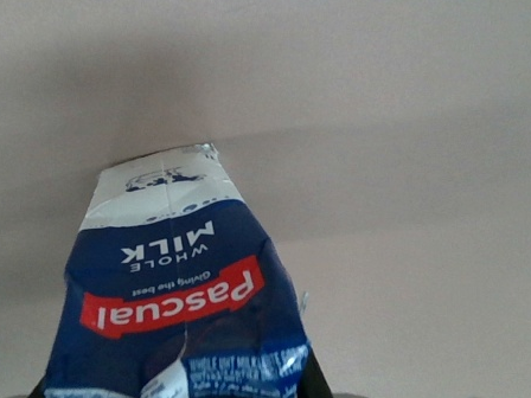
fingertips to the milk at (172, 310) = Left: 0.002 m, up: 0.032 m and back: 0.034 m
